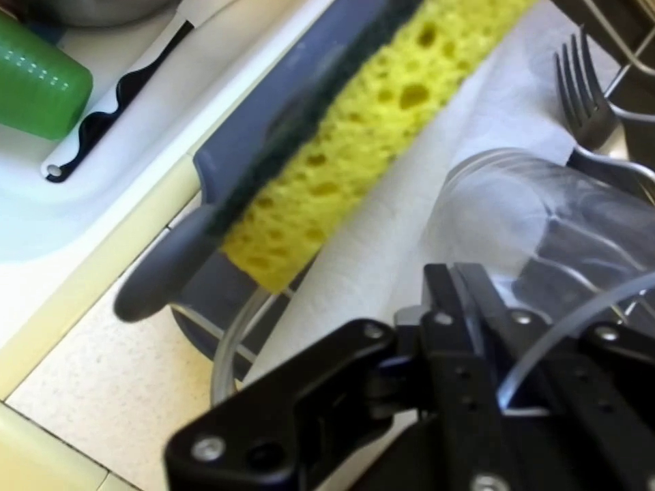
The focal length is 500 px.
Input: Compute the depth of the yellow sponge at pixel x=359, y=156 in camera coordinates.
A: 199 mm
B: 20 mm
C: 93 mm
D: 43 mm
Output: C: 93 mm
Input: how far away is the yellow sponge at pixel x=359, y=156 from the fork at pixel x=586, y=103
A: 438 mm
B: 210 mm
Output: B: 210 mm
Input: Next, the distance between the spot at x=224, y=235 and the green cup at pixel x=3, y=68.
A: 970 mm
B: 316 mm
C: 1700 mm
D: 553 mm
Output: B: 316 mm
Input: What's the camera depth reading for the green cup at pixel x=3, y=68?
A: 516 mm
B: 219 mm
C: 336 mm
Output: C: 336 mm
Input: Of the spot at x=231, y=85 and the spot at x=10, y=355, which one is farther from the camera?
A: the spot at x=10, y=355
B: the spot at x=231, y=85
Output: B: the spot at x=231, y=85
